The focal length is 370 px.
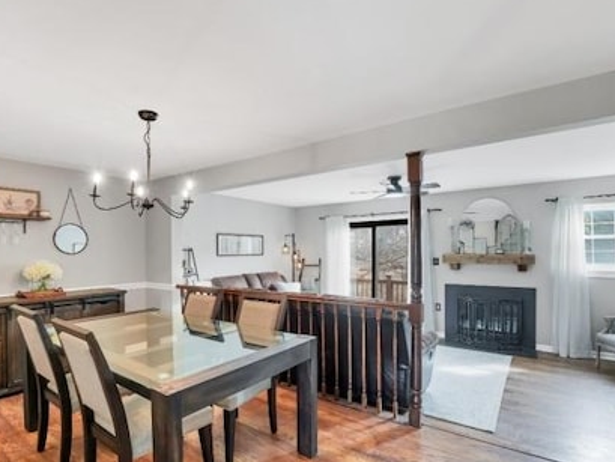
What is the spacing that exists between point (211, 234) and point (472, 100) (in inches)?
175

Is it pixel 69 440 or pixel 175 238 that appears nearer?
pixel 69 440

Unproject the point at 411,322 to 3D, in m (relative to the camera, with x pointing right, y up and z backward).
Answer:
(0.82, -0.74, -2.91)

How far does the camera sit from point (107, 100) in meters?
2.38

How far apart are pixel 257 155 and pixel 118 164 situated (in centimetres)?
159

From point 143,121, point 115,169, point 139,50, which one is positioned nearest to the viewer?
point 139,50

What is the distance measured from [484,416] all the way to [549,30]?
2758 mm

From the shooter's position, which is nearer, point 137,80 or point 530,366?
point 137,80

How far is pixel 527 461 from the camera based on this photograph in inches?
91.6

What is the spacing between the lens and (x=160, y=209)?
474 cm

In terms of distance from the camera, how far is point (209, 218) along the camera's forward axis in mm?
5959

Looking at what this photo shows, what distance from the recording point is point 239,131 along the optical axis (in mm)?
3087

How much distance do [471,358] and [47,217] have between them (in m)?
5.30

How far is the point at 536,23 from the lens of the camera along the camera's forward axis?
172cm

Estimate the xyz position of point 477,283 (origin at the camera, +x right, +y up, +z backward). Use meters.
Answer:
(2.55, -0.82, -5.61)

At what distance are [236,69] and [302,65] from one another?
0.36m

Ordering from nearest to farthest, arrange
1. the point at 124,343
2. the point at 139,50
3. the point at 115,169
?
the point at 139,50 → the point at 124,343 → the point at 115,169

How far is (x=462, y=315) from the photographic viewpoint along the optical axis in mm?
5602

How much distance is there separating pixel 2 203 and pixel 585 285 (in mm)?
6829

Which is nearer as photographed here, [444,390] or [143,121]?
[143,121]

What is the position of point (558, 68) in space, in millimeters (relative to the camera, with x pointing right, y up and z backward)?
(1387, 890, -2155)

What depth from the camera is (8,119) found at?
2668 mm

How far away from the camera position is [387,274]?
22.3ft
